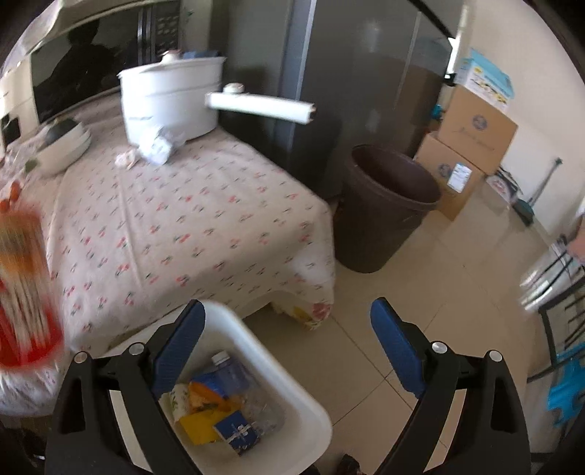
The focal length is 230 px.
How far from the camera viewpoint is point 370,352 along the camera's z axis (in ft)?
1.570

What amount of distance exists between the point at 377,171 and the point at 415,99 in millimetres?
430

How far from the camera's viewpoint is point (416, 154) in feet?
2.923

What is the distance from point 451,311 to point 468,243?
46.6 cm

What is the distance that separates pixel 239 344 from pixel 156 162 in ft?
1.078

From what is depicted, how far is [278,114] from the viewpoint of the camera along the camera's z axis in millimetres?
355

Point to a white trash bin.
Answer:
(293, 398)

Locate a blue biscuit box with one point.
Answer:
(238,435)

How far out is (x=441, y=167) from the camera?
82.0 centimetres

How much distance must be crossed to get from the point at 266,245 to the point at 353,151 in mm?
383

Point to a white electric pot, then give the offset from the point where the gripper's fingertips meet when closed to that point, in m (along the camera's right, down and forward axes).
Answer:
[172,99], offset (-0.211, -0.296, 0.180)

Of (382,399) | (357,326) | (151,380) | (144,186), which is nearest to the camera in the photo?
(151,380)

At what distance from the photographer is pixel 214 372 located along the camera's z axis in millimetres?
346

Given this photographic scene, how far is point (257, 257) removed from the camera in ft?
0.809

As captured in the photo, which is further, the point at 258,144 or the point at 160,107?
the point at 258,144

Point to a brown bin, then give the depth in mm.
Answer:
(384, 208), 431 mm

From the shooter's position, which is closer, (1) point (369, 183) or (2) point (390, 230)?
(1) point (369, 183)

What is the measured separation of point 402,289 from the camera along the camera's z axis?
61.3 centimetres

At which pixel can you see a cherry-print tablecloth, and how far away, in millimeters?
(190, 227), 245 millimeters

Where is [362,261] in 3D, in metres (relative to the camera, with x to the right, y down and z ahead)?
(0.205, 0.053, 0.596)

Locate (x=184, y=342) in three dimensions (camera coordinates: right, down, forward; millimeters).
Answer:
(-44, 43, 81)

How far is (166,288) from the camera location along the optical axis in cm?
18.9
